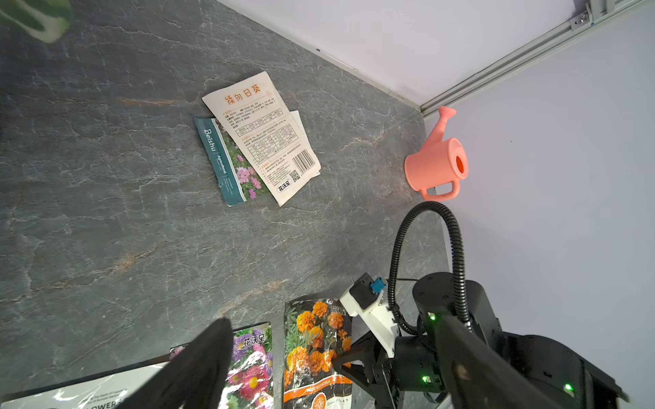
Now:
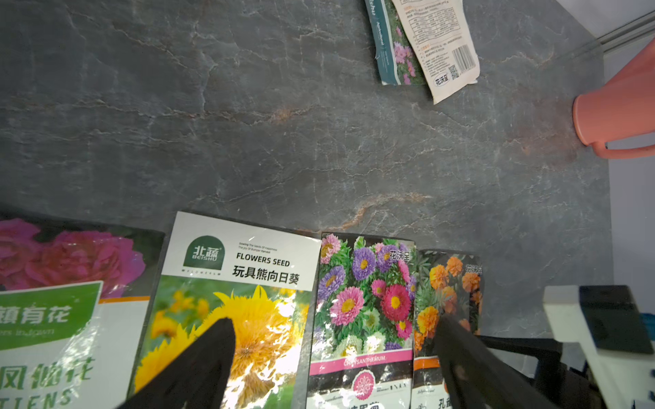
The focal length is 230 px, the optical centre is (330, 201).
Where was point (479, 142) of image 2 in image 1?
[327, 220]
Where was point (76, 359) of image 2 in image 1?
out of view
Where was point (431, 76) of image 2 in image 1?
[274, 186]
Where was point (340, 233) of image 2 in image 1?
hidden
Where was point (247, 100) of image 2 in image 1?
[84, 262]
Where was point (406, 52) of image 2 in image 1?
[249, 171]
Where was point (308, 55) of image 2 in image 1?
[150, 200]
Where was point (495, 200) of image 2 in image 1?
[347, 260]
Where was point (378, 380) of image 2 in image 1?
out of view
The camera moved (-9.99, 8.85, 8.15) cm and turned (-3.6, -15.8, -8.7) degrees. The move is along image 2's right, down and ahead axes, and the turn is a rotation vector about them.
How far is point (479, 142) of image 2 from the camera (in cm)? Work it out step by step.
In image 1: (327, 220)
Lens distortion: small
Corrected for the turn = (327, 220) rotated by (3.6, 15.8, 8.7) degrees = (390, 210)
Parallax in x = 390 − 479 = -89 px
Pixels from centre = 390 − 330 = 60 px
Depth = (focal length × move right − pixels from centre × move ahead) ÷ parallax = (230 × (-9.99) − 60 × 8.15) ÷ (-89) = (-2297.7 − 489) ÷ (-89) = -2786.7 ÷ (-89) = 31.3 cm
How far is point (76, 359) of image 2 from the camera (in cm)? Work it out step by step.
In image 1: out of view, so can't triangulate
Depth by eye ≈ 14.1 cm
